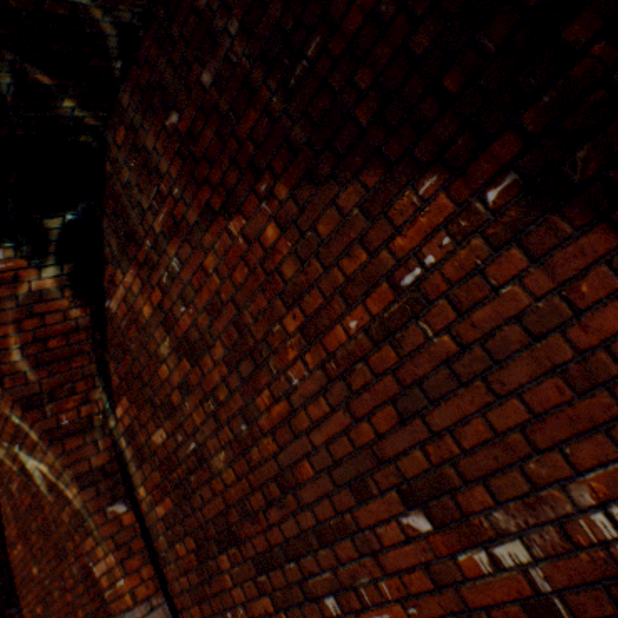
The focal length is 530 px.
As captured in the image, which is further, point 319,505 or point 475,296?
point 319,505

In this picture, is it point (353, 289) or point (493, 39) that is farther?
point (353, 289)

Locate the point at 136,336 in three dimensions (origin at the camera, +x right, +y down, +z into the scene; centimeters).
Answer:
(-116, 17, 354)

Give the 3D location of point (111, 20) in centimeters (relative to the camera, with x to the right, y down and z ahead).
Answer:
(-102, -149, 250)

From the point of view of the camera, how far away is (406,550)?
230cm

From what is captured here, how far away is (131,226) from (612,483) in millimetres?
2748

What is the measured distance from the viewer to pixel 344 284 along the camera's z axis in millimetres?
2175

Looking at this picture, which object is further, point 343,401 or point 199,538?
point 199,538

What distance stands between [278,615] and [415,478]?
1412mm

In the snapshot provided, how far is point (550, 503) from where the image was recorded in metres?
1.82

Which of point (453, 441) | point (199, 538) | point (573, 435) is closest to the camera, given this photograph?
point (573, 435)

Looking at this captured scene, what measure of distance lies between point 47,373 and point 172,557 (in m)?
1.53

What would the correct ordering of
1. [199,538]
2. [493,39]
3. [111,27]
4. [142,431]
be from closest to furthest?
[493,39], [111,27], [199,538], [142,431]

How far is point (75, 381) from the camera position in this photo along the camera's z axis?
4.01 metres

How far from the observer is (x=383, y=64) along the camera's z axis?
1796 mm

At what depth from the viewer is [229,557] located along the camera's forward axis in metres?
3.28

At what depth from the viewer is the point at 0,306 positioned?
138 inches

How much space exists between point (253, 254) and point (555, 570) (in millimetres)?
1613

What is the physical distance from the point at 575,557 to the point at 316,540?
1.21m

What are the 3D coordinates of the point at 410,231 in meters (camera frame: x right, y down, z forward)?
(0.35, -0.29, 1.90)

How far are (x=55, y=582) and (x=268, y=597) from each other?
404 centimetres

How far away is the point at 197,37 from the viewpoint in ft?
7.97

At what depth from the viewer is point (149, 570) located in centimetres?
405
